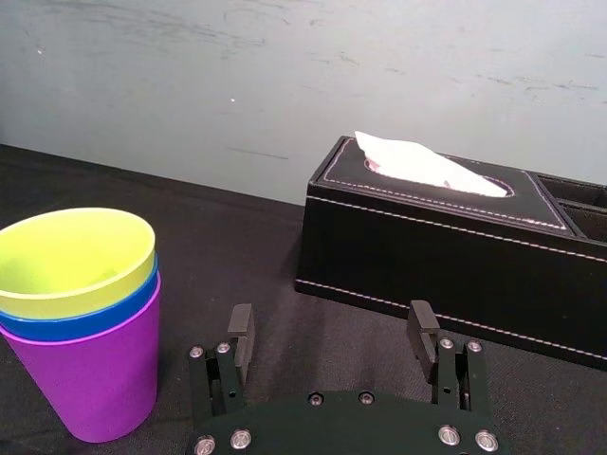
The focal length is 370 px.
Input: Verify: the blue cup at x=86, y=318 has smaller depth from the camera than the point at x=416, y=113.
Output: yes
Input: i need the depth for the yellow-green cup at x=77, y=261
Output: 177 millimeters
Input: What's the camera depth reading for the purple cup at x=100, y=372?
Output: 148 millimeters
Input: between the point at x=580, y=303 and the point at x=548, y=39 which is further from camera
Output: the point at x=548, y=39
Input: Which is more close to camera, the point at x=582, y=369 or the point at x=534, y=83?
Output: the point at x=582, y=369
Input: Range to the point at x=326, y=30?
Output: 567 millimeters
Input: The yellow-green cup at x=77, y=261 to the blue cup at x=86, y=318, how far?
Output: 59 millimeters
